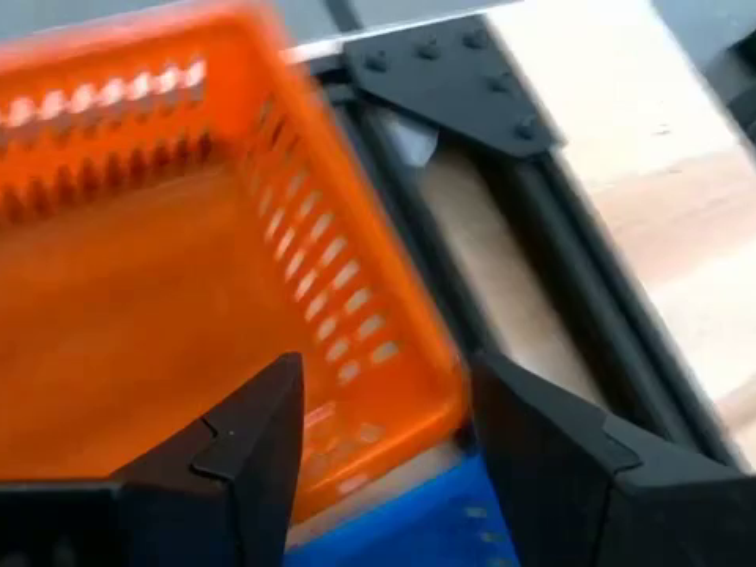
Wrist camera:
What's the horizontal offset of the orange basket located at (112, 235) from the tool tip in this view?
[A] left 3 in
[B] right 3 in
A
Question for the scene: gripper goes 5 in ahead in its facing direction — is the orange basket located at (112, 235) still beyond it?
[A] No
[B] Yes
A
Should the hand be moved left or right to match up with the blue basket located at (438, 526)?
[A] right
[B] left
A
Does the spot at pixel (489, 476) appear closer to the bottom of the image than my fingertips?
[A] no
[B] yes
B
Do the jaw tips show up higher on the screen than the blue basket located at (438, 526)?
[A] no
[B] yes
B
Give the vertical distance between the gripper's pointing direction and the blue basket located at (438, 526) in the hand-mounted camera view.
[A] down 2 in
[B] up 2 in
A
